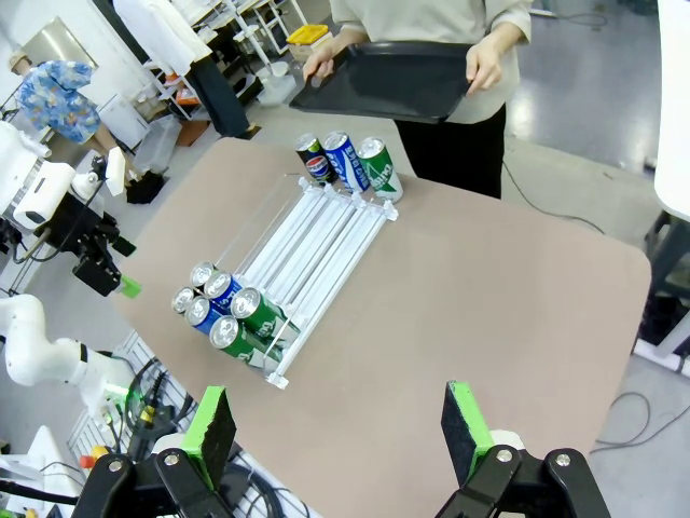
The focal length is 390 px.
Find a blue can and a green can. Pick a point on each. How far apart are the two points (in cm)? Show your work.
Blue can: pixel (345, 159), depth ≈ 71.0 cm
Green can: pixel (376, 168), depth ≈ 66.9 cm
Difference in the image plane ≈ 6.2 cm
Depth difference = 71.0 - 66.9 = 4.1 cm
Total distance = √(difference in the image plane² + depth difference²) = √(6.2² + 4.1²) = 7.4 cm
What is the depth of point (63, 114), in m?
2.146
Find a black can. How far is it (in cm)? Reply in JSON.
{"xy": [315, 163], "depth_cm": 77.9}
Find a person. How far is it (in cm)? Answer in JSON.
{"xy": [427, 19], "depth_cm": 68.1}
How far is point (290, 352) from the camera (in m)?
0.652
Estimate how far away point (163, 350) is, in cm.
78.4
